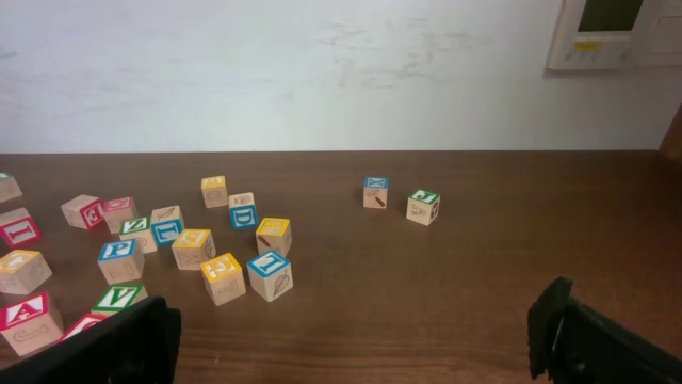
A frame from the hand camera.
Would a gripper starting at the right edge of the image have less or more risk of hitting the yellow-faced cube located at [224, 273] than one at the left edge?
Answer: less
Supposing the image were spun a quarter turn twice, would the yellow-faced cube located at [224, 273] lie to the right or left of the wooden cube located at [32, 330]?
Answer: left
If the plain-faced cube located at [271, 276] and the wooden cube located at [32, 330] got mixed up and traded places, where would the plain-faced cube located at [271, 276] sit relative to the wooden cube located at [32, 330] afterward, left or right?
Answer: left
